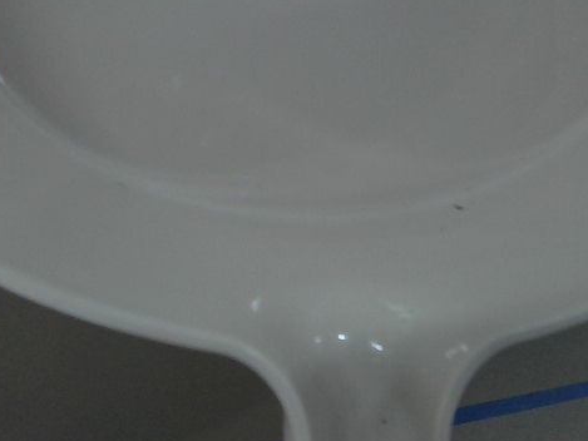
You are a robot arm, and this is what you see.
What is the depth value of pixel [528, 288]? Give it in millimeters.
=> 165 millimeters.
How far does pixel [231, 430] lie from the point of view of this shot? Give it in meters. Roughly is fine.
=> 0.31 meters.
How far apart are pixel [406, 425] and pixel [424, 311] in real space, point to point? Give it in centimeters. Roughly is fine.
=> 3 centimeters.
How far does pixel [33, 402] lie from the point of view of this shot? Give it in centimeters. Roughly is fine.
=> 29 centimeters.
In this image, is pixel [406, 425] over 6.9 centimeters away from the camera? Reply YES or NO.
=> YES.
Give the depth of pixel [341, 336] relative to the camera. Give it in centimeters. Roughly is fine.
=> 16 centimeters.
